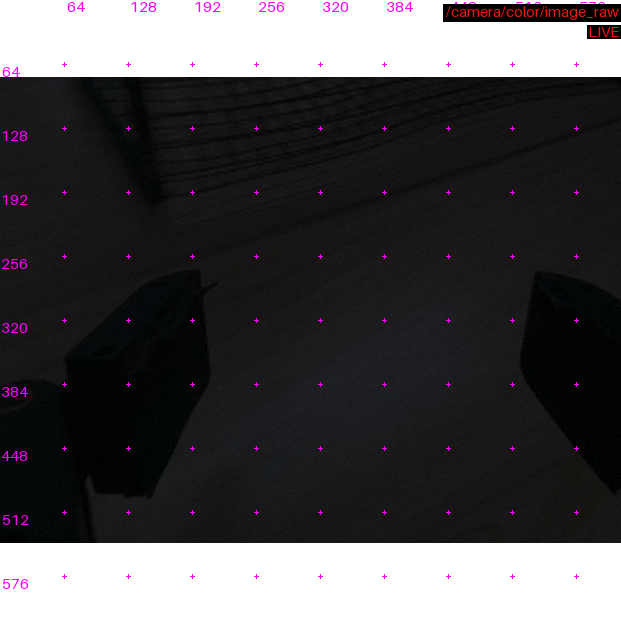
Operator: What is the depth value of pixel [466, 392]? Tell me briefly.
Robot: About 16.2 cm from the camera.
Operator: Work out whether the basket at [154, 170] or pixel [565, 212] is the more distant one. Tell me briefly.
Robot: That's pixel [565, 212].
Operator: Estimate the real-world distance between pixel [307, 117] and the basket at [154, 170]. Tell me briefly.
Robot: That's roughly 10.9 cm.
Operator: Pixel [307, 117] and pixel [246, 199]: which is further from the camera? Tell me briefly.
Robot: Pixel [307, 117] is more distant.
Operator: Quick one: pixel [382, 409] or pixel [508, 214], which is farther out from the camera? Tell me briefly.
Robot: The more distant is pixel [508, 214].
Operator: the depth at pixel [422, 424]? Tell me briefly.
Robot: Looks like 15.3 cm.
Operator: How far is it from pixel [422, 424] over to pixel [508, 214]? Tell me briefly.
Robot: Around 12.9 cm.
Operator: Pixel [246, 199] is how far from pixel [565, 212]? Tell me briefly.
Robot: Straight line: 16.5 cm.
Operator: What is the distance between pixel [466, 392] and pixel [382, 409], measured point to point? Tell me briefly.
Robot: Approximately 3.3 cm.
